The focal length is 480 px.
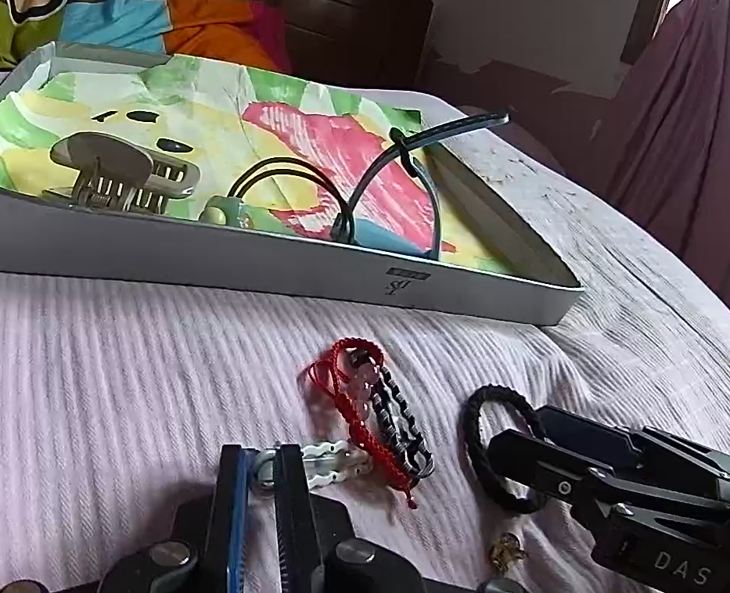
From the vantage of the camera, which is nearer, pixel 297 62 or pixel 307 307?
pixel 307 307

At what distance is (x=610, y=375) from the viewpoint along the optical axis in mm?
268

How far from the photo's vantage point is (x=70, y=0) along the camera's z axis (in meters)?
0.887

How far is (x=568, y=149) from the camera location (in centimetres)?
122.9

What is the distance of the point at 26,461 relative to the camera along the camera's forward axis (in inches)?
3.31

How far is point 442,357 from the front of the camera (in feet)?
0.678

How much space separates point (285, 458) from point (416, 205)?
29.0cm

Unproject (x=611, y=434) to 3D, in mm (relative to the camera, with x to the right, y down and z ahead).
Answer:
(107, 54, 179)

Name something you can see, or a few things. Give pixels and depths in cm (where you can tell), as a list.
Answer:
- white chain bracelet (333,466)
- pink curtain (728,89)
- small gold charm (505,550): 14.9 cm

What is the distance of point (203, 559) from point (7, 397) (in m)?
0.070

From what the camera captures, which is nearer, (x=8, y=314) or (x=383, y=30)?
(x=8, y=314)

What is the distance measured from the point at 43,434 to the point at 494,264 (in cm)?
31.1

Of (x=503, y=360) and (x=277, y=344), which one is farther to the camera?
(x=503, y=360)

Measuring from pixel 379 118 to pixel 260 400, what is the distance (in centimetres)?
35.1

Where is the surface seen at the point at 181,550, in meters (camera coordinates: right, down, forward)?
(-0.030, 0.044, 0.070)

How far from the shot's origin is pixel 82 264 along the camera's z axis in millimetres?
146

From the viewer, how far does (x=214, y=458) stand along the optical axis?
0.384ft

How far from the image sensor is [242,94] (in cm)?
35.6
